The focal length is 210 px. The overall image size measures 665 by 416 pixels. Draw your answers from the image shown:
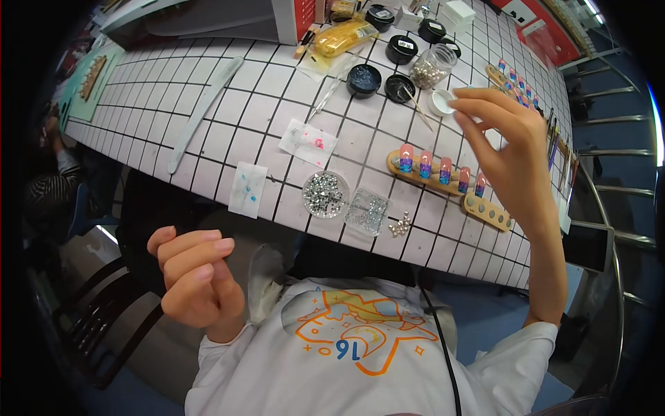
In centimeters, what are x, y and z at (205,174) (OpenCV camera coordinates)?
(-17.0, -4.8, 20.6)

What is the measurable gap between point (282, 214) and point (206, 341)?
26.7 centimetres

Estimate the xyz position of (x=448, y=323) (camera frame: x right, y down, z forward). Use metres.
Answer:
(0.262, 0.285, 0.460)

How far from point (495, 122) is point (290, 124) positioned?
0.198 m

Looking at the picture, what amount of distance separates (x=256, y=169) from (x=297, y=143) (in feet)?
0.176

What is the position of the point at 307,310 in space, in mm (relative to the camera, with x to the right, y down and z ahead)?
(-64, 150, 304)

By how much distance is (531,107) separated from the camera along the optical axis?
22.1cm

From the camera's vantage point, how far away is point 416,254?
254 mm

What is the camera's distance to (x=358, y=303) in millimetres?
332

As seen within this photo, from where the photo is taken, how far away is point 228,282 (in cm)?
11.8

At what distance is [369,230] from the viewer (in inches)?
9.48

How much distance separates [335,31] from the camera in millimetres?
183

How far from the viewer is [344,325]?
278 millimetres

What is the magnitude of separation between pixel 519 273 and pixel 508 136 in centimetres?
33.4

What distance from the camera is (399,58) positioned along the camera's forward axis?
0.213 metres

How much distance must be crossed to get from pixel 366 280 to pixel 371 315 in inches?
5.91

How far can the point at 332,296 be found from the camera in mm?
340
